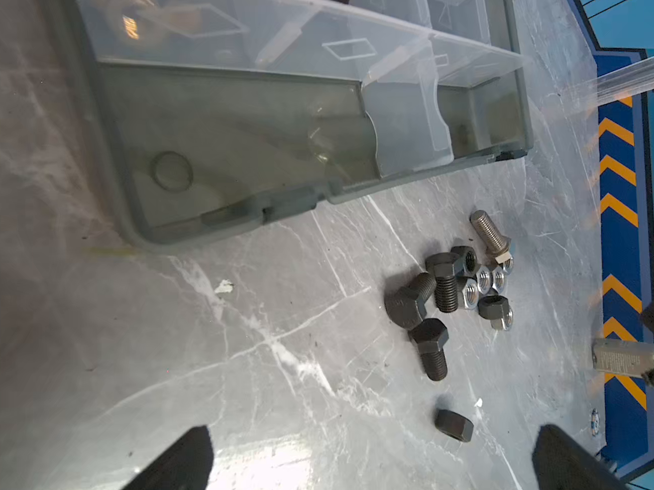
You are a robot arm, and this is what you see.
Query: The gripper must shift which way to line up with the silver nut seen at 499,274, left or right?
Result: Right
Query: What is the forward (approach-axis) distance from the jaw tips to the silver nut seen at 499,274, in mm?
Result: 218 millimetres
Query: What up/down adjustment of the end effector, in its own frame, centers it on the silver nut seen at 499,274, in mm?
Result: Down: 75 millimetres
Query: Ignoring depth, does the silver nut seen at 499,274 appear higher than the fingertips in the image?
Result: Yes
